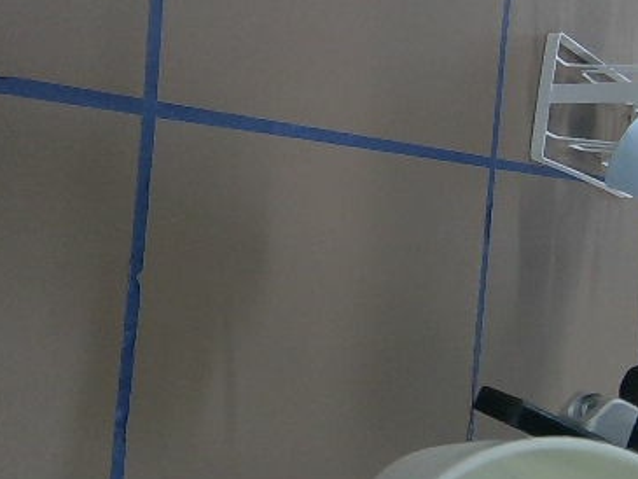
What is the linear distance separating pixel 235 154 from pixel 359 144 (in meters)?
0.13

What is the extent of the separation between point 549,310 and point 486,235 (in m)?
0.16

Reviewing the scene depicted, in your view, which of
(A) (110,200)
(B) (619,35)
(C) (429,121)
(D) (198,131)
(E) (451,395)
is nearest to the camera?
(A) (110,200)

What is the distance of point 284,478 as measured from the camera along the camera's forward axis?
1.987 ft

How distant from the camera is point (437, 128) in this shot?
704 mm

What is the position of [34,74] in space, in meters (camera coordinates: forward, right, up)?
(0.432, -0.154, 0.089)

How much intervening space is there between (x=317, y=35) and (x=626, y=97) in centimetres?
34.3

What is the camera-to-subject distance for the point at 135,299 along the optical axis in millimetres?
493

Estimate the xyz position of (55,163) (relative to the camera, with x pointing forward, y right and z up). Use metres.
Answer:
(0.446, -0.146, 0.042)

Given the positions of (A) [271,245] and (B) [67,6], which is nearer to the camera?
(B) [67,6]

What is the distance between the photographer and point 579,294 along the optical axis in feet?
3.05

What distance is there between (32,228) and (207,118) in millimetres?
137

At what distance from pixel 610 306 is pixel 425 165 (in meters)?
0.42

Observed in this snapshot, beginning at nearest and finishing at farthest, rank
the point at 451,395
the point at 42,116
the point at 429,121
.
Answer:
the point at 42,116
the point at 429,121
the point at 451,395

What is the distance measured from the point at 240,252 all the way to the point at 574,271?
495 mm

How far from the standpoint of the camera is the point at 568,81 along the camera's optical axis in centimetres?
86.6

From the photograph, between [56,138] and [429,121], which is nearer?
[56,138]

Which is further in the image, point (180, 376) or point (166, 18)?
point (180, 376)

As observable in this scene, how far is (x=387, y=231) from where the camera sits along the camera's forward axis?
66.6 centimetres

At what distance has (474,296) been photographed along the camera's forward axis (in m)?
0.77

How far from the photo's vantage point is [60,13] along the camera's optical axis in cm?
43.9

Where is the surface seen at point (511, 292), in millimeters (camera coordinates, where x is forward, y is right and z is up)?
(819, 191, -53)

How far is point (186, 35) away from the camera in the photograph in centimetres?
50.2
